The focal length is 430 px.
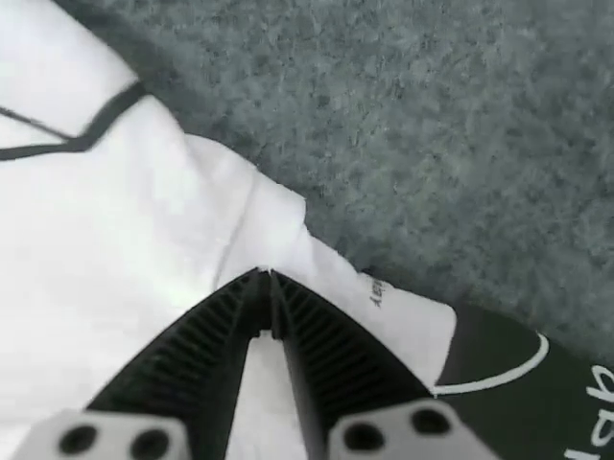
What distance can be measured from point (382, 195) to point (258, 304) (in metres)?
0.05

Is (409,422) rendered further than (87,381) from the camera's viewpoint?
No

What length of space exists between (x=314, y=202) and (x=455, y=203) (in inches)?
1.84

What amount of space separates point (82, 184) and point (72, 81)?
2.6 centimetres

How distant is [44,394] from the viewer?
12.9 cm

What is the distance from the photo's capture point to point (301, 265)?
0.13m

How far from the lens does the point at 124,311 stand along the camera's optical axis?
0.417 feet

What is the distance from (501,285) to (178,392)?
116 millimetres

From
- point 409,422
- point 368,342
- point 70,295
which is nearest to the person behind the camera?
point 409,422

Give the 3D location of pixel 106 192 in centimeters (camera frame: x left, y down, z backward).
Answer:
(5.3, -0.9, -11.8)

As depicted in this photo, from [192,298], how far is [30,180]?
53 millimetres

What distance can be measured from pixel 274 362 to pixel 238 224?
0.04 m

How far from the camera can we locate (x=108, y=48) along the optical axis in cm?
11.3

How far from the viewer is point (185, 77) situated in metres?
0.12

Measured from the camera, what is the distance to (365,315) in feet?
0.43

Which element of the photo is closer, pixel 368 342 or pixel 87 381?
pixel 368 342

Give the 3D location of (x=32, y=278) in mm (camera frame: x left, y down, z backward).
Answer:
(75, 15, -122)

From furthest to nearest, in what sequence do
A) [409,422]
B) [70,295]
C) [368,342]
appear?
[70,295]
[368,342]
[409,422]

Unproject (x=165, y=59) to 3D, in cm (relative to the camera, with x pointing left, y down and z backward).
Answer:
(3.8, -4.5, -12.1)

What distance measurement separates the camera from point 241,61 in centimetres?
12.4

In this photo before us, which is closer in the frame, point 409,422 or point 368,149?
point 409,422

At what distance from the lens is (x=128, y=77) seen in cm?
11.3

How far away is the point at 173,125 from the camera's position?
11.8cm
